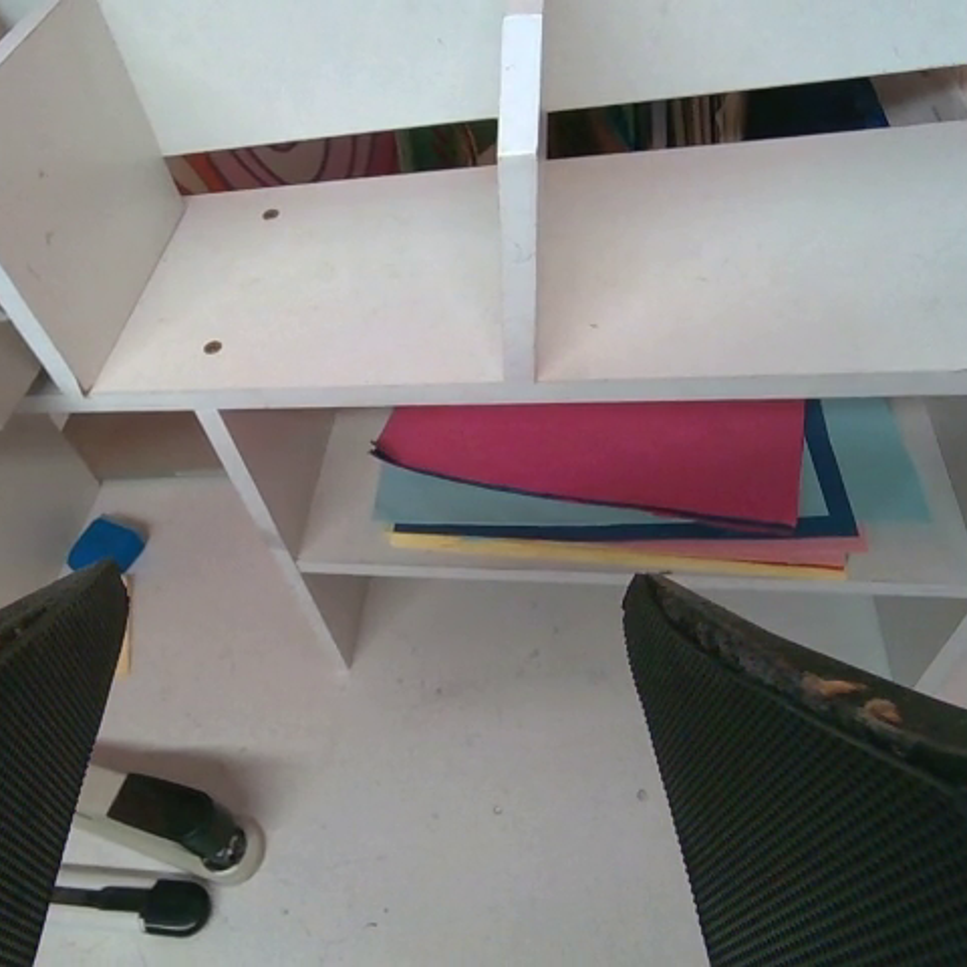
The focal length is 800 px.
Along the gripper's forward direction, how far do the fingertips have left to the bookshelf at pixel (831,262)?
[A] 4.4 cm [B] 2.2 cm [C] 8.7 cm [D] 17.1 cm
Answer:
D
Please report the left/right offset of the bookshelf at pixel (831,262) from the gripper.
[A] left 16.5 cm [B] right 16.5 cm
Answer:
B
